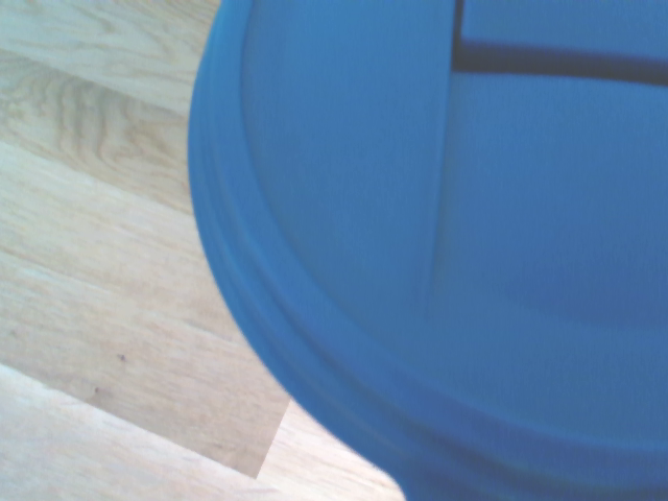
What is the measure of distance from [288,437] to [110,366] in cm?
8.9

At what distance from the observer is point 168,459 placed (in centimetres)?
28.1

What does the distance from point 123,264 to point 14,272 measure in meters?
0.053

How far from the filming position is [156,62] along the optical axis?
350 mm

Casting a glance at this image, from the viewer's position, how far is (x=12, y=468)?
0.919 feet

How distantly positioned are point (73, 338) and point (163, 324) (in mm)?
42

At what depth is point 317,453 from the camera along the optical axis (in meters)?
0.281

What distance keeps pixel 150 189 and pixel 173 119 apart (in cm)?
4.1

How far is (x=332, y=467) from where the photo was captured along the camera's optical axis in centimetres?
27.8

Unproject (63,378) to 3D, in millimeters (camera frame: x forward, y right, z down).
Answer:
(293, -125, 61)

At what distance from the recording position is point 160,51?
1.156 feet

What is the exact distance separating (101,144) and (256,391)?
0.154 metres

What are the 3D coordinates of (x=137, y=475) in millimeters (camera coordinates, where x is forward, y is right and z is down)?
(279, -86, 101)

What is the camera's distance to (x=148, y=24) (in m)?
0.359

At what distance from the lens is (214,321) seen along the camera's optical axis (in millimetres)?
301

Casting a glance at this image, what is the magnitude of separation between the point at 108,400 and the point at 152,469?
0.038m

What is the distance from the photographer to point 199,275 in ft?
1.013

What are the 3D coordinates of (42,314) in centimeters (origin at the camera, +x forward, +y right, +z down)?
(30.3, -13.9, 3.3)
